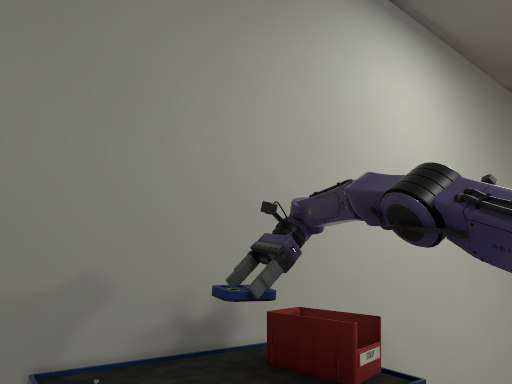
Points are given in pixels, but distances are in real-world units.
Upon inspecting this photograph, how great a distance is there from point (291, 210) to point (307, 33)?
92.3 cm

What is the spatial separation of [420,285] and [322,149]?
0.824 metres

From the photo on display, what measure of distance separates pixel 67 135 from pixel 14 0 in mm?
316

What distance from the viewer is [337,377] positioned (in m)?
0.781

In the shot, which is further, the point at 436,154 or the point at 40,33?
the point at 436,154

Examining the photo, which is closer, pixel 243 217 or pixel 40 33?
pixel 40 33

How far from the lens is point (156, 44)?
1.039 m

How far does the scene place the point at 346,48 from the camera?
1586mm

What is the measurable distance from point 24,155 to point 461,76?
2.375m

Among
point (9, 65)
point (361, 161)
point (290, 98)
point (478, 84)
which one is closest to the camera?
point (9, 65)

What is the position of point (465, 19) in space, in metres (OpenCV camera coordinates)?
(1.113, -0.916, 1.984)

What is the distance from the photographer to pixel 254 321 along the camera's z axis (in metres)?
1.121

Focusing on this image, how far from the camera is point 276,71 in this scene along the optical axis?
131.3cm

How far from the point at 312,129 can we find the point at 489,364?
5.552ft

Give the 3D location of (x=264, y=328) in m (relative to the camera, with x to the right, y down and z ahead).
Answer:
(0.026, 0.417, 1.140)

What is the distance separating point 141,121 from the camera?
38.70 inches

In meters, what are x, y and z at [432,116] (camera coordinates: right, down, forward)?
(0.937, -0.401, 1.983)

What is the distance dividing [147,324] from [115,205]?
305 millimetres

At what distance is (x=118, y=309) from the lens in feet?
2.911

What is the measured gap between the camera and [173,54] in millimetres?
1068

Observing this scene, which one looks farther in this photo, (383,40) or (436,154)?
(436,154)

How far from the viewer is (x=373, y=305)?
4.844 feet

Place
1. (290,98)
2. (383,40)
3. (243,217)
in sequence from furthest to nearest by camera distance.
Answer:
(383,40), (290,98), (243,217)
